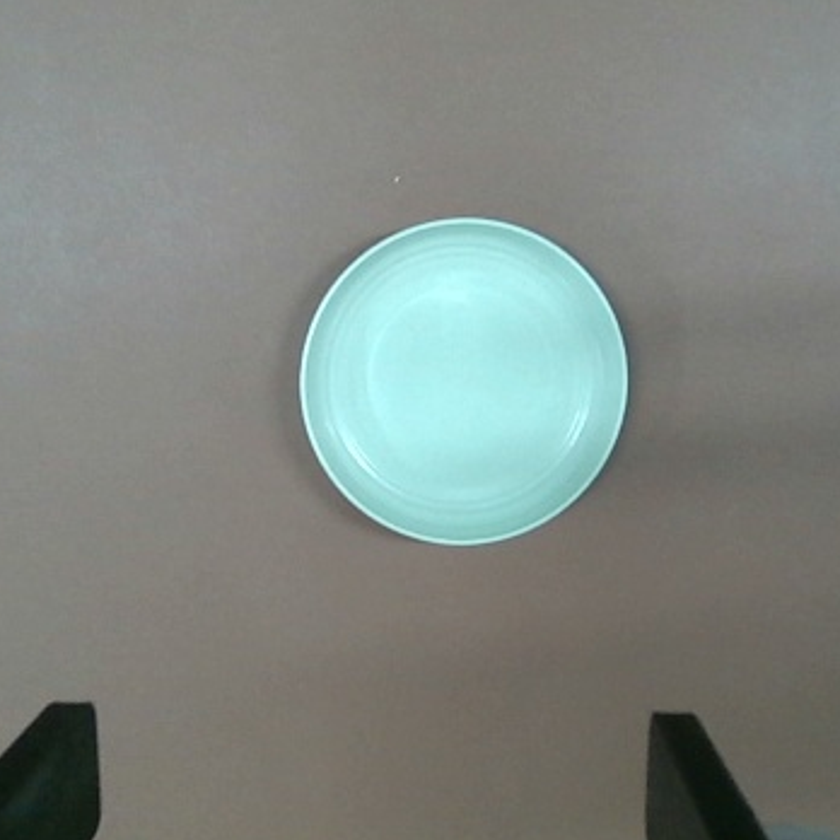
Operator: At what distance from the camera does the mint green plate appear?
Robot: 53.6 cm
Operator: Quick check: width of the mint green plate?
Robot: 18.4 cm
